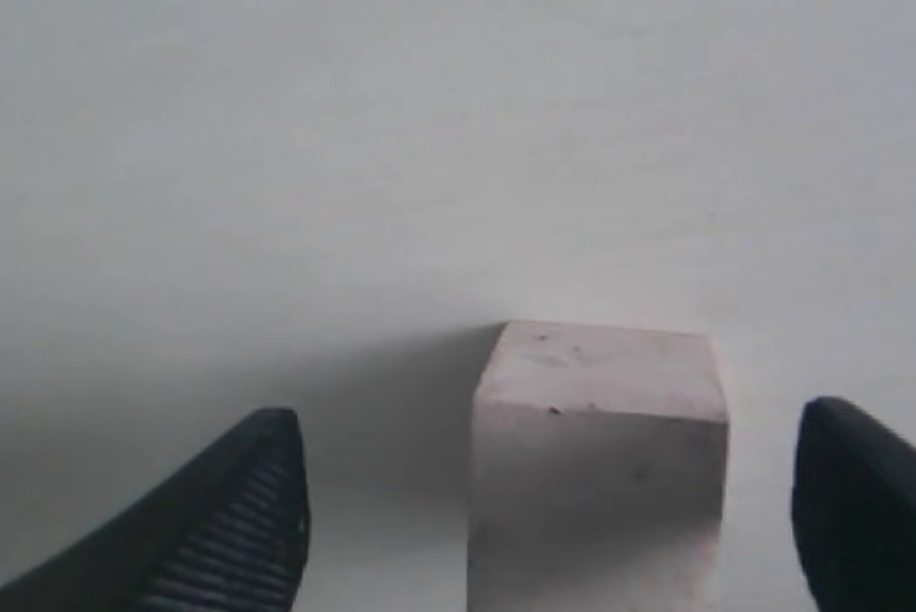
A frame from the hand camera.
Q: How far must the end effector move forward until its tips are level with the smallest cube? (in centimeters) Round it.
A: 1 centimetre
